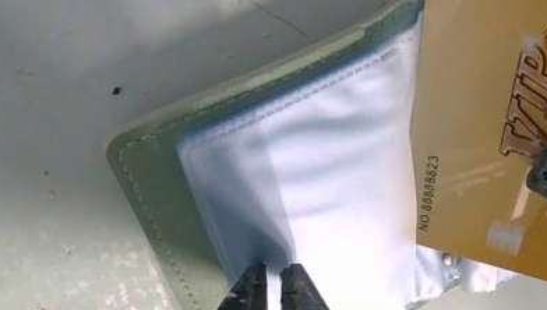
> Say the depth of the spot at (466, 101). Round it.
5 in.
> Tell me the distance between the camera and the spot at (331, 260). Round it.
6 in.
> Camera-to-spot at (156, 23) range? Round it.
5 in.
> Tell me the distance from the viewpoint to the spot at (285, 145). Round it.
5 in.
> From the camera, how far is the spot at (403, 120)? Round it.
6 in.
